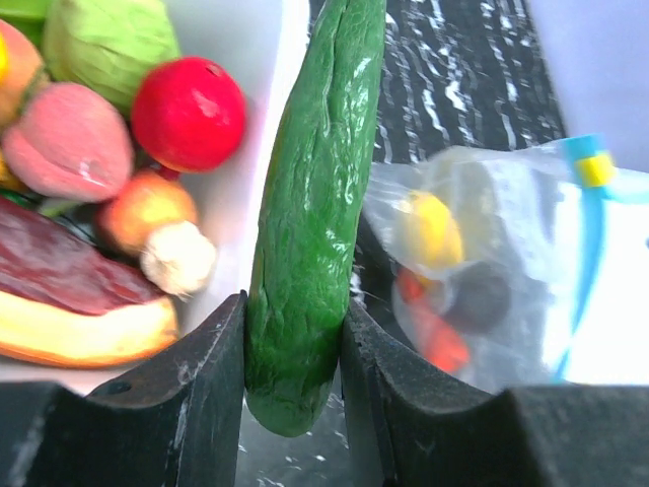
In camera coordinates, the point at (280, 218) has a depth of 115 mm.
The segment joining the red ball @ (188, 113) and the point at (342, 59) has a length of 170 mm.
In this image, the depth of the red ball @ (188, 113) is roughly 257 mm.
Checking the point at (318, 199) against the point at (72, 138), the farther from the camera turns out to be the point at (72, 138).
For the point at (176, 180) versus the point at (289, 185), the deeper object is the point at (176, 180).
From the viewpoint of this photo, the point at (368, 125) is 116 mm away.
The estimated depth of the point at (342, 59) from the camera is 113 mm.
